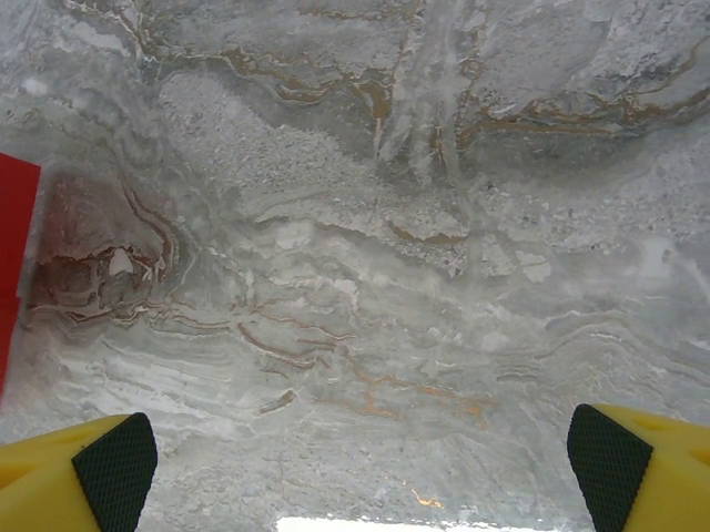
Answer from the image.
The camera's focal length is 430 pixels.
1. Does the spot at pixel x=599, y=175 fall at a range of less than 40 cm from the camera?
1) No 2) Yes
2
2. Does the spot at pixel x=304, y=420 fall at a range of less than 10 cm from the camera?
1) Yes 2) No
2
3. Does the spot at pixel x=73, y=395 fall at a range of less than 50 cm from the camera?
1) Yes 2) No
1
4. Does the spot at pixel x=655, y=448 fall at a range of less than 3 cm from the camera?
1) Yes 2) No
2
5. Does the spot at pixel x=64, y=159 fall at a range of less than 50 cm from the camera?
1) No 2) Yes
2
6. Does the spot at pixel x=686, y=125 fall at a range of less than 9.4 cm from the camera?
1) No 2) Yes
1
